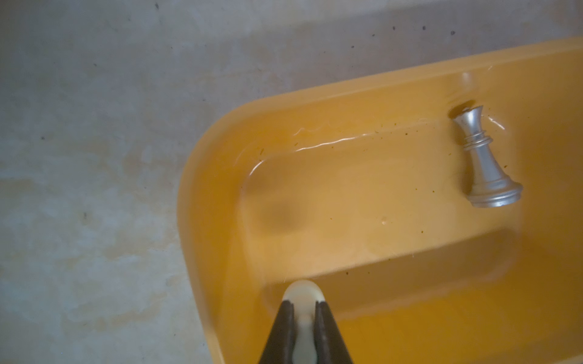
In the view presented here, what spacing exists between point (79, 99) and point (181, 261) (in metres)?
0.13

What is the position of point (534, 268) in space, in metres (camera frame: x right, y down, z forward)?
(0.181, 0.055, 0.155)

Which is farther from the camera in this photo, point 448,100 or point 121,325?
point 121,325

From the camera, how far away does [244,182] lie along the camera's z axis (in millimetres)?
148

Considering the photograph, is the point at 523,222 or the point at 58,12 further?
the point at 523,222

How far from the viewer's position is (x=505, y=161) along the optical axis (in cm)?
15.6

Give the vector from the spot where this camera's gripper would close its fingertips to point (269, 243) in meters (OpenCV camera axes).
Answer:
(-0.021, -0.013, 0.060)

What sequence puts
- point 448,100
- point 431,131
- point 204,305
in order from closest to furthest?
point 204,305
point 448,100
point 431,131

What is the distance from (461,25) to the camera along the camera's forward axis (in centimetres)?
15.0

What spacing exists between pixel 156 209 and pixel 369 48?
0.628ft

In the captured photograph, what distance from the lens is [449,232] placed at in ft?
0.54

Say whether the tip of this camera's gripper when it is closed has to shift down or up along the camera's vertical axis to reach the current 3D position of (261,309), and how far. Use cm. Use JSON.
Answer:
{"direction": "down", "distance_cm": 3.4}

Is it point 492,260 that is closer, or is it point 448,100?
point 448,100

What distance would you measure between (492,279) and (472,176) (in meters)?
0.08

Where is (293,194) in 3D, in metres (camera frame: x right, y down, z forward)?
(-0.002, 0.003, 0.152)

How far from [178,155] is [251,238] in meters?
0.08

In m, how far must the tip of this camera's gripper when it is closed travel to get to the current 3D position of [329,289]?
0.07

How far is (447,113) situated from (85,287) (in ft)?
0.97

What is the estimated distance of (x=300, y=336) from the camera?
8.0cm

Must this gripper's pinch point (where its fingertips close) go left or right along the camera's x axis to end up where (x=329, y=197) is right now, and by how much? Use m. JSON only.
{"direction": "right", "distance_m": 0.025}

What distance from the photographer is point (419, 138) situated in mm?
154

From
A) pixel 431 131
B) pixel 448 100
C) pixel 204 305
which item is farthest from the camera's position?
pixel 431 131

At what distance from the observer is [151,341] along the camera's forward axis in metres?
0.16

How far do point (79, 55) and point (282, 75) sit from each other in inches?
5.34

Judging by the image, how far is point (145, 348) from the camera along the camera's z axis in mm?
162

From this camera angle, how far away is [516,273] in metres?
0.16

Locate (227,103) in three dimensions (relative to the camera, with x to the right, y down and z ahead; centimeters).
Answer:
(-5.0, -5.8, 14.6)
